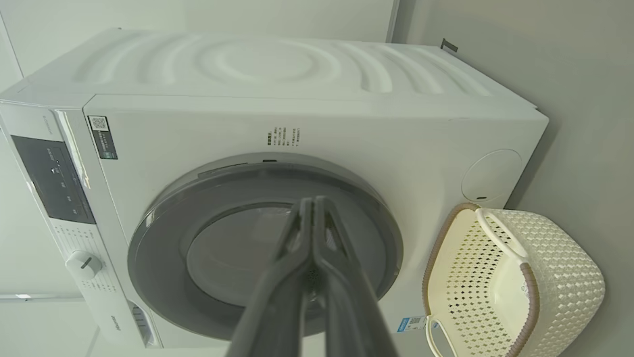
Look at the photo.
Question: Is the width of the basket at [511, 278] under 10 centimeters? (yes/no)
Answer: no

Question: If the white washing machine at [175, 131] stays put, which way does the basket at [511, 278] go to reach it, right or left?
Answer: left

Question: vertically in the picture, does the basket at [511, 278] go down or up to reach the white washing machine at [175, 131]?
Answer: up

